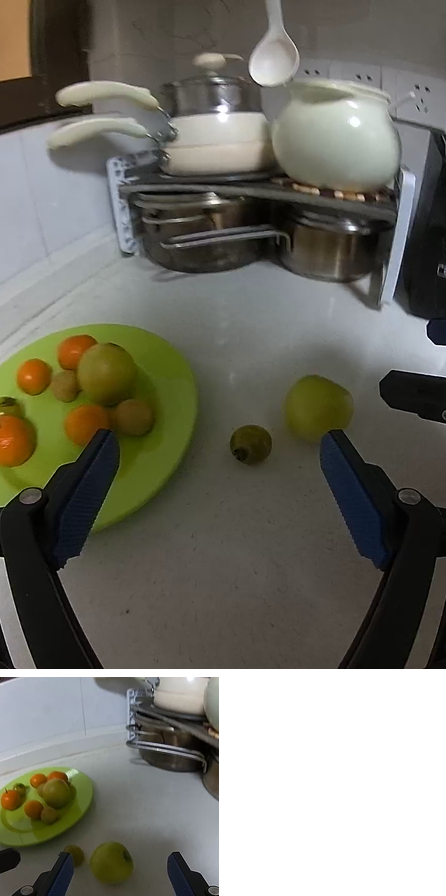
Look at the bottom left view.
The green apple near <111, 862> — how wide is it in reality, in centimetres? Roughly 4.7cm
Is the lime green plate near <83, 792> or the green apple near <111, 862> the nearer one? The green apple
